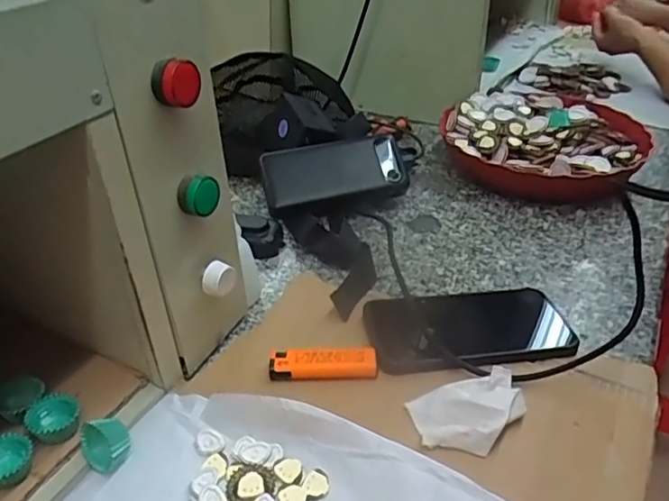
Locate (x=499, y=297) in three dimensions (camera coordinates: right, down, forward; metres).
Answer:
(0.145, 0.042, 0.509)

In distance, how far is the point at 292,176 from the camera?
62.0cm

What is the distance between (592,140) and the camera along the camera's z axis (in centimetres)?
68.7

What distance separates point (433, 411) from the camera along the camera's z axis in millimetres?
394

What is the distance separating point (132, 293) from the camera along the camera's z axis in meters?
0.375

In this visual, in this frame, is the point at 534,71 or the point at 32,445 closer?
the point at 32,445

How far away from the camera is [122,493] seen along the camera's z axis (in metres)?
0.357

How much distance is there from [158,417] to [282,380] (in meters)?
0.090

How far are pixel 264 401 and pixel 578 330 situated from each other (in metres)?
0.274

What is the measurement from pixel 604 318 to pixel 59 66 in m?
0.450

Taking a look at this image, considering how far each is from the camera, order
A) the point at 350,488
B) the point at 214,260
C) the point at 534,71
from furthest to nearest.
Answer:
the point at 534,71, the point at 214,260, the point at 350,488

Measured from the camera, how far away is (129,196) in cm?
34.5

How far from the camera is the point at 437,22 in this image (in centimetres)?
76.6

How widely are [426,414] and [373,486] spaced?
6.6cm

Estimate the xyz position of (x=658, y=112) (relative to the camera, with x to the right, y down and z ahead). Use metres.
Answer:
(0.481, -0.205, 0.861)

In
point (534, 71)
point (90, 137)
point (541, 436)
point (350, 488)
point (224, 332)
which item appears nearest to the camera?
point (90, 137)

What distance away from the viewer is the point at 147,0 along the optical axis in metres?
0.324

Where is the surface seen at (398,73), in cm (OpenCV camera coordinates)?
(9.5, -26.2, 85.7)

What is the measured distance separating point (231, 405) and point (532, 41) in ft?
3.330

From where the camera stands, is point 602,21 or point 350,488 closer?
point 350,488

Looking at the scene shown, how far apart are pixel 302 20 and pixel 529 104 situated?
0.443 metres

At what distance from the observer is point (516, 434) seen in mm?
386
